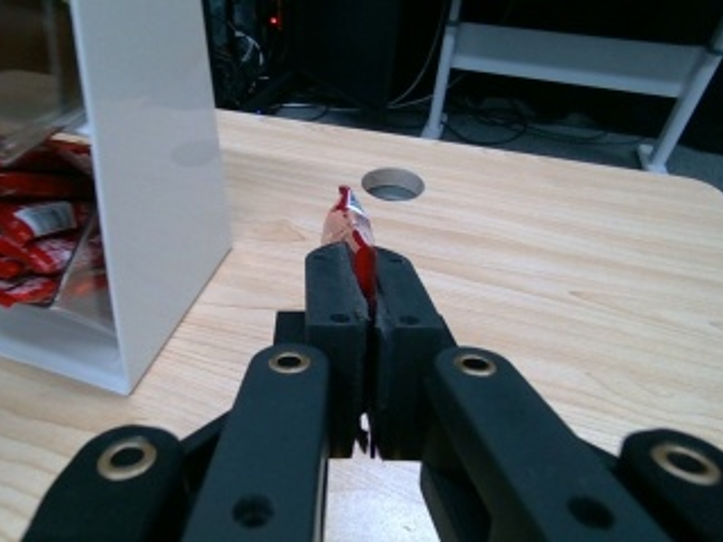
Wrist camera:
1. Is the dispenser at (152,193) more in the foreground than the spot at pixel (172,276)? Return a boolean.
True
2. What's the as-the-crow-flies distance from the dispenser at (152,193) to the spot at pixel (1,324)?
The distance is about 135 millimetres.
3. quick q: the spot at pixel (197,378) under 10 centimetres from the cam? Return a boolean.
False
